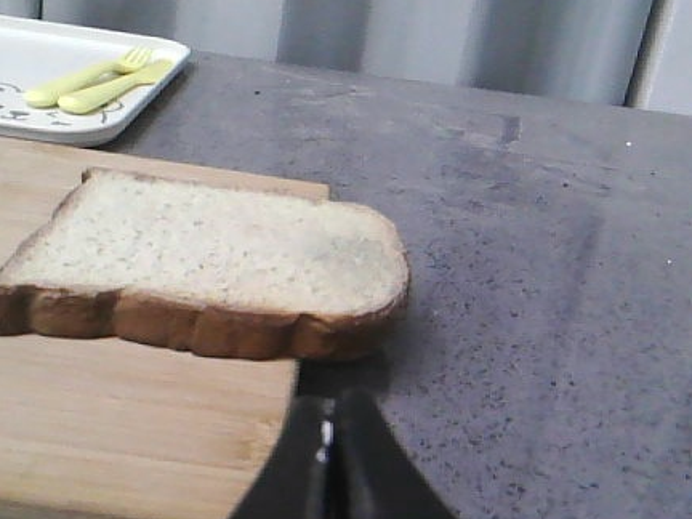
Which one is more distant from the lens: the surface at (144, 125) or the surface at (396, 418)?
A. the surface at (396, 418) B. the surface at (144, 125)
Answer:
B
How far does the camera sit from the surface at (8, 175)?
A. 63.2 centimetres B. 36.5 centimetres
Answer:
B
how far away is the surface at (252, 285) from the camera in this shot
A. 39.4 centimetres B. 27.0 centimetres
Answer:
B
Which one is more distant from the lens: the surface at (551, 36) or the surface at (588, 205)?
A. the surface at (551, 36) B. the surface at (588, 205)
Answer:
A
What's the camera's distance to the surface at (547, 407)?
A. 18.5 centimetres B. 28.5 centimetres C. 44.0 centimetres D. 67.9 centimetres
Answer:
B
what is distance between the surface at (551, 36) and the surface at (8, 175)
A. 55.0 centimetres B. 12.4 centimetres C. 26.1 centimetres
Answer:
A
